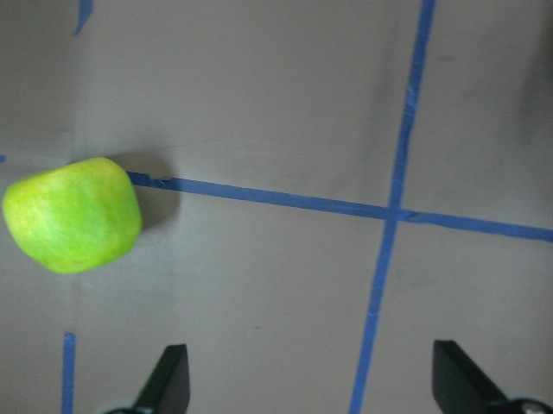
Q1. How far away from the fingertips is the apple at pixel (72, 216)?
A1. 17.9 centimetres

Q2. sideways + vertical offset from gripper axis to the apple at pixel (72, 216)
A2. left: 14.3 centimetres, up: 4.1 centimetres

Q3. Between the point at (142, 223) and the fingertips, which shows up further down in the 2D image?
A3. the fingertips

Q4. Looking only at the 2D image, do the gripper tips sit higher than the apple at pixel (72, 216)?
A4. no

